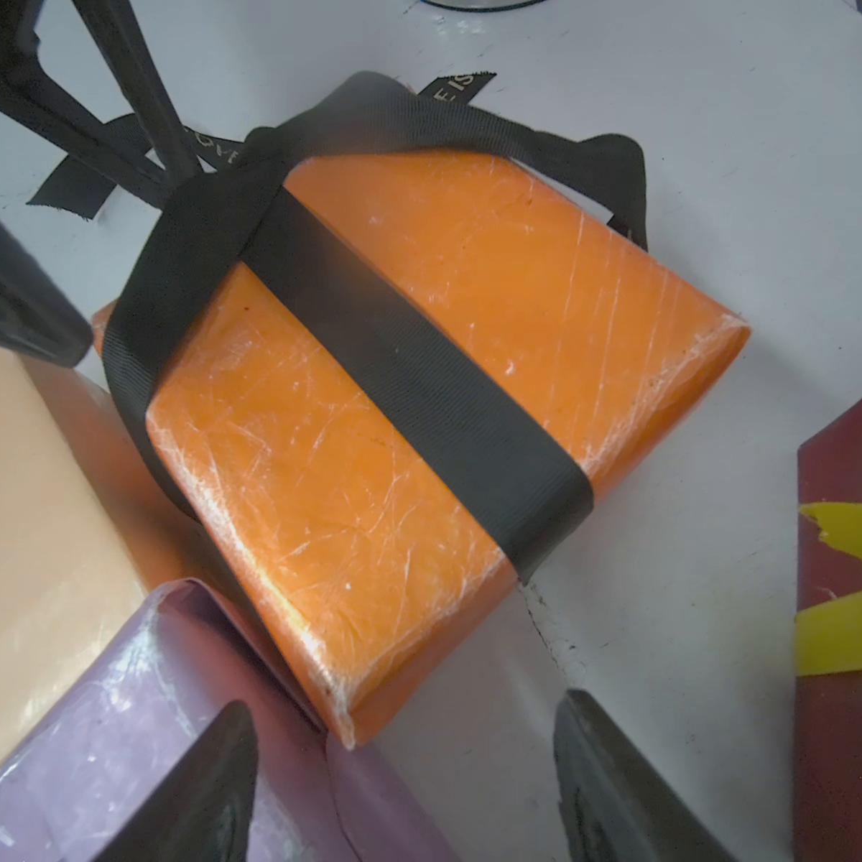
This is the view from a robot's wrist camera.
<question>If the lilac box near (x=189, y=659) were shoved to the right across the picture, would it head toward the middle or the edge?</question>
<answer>the middle</answer>
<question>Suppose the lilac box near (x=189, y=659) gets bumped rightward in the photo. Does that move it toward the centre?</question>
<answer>yes</answer>
